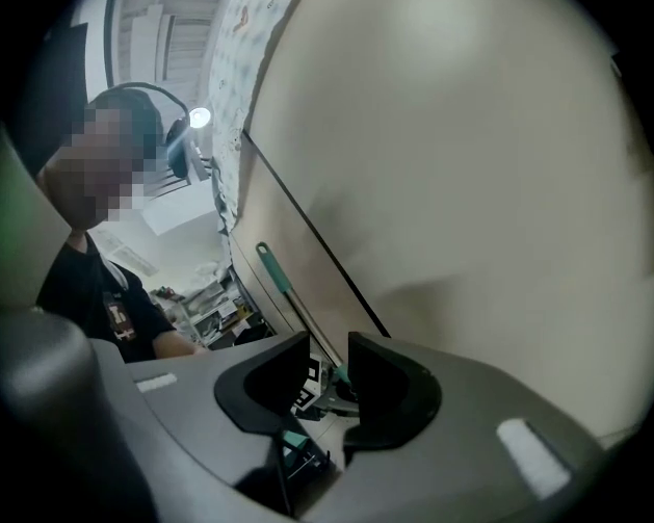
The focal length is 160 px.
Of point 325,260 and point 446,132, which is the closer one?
point 446,132

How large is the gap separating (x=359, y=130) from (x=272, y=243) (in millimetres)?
452

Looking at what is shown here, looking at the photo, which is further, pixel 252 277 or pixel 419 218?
pixel 252 277

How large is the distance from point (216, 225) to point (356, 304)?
8.577 ft

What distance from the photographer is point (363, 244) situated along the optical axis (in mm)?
253

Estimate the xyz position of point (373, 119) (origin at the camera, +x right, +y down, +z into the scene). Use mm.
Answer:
(55, -166, 141)

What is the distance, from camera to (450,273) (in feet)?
0.568

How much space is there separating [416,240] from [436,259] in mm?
36

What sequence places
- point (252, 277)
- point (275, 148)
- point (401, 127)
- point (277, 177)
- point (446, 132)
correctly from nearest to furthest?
point (446, 132) < point (401, 127) < point (275, 148) < point (277, 177) < point (252, 277)

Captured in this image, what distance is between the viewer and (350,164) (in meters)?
0.194

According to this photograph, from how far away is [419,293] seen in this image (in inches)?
8.69

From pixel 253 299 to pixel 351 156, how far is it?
1.846 meters

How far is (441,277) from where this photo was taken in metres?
0.184

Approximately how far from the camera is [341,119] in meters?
0.164

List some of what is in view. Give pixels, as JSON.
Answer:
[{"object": "pole", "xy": [280, 286]}]

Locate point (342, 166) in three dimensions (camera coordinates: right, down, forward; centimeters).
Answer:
(2.2, -13.6, 20.4)

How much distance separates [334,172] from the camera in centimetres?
21.8

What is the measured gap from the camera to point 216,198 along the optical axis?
0.743 metres
